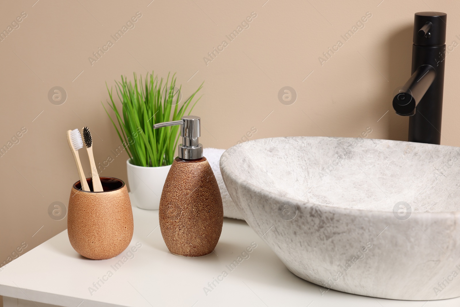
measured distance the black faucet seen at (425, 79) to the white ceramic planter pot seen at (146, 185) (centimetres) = 45.2
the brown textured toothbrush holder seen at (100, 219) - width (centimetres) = 8.5
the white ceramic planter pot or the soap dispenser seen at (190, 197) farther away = white ceramic planter pot
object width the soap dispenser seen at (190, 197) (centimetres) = 7.8
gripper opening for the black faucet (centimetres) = 4.9
